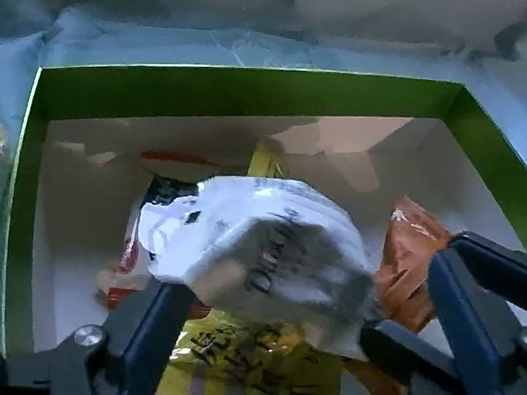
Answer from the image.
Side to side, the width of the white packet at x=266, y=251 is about six centimetres.
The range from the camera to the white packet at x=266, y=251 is eleven centimetres.
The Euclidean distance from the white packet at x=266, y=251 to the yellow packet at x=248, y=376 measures five centimetres.
